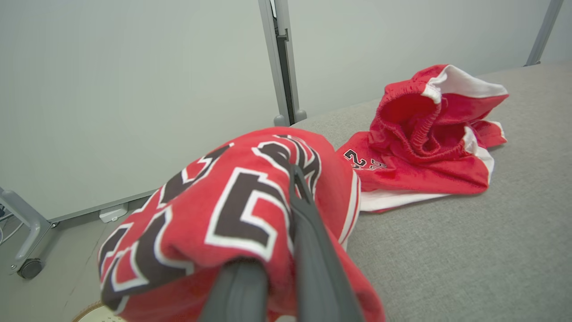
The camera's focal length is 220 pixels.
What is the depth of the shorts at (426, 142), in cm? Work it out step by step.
Physical size ≈ 13.7 cm
Edges: (414, 75), (437, 197)
Apparent size = √((437 − 414)² + (197 − 75)²) = 124 px
Distance from the camera = focal length × physical size / apparent size = 220 × 13.7 / 124 = 24.3 cm
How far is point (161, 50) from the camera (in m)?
0.57
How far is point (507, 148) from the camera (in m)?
0.28
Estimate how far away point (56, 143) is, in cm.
62.9
